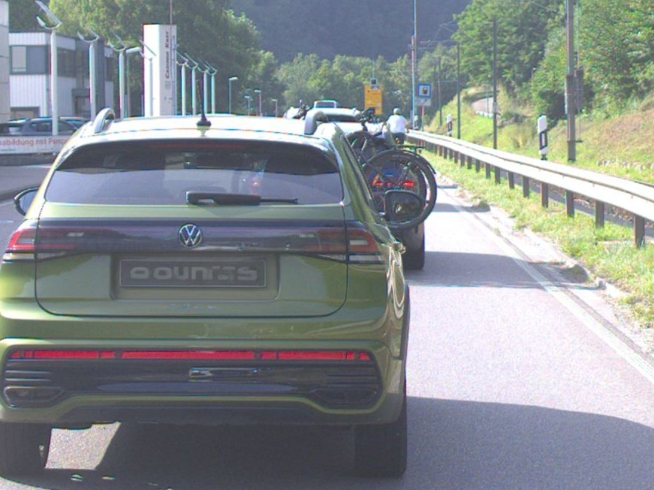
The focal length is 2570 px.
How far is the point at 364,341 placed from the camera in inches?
385

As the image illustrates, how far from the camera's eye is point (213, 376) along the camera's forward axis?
9530 millimetres

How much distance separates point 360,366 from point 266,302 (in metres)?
0.42

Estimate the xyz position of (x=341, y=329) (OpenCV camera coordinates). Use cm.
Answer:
(5, 31, 962)

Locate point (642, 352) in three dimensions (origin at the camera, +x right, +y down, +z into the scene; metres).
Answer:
(2.07, 0.70, 16.85)

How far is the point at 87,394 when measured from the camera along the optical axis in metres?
9.57

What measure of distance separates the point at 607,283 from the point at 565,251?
16.8ft

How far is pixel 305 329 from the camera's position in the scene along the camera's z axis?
9579 millimetres

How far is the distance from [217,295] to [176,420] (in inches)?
19.4

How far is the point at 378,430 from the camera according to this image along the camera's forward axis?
9622mm

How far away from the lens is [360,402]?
9.53 m

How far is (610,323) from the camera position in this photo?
18965mm

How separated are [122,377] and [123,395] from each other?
0.07 metres

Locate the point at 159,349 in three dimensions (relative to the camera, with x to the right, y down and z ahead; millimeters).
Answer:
(-620, 382, 9550)

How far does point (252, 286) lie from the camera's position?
380 inches

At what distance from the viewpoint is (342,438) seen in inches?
377
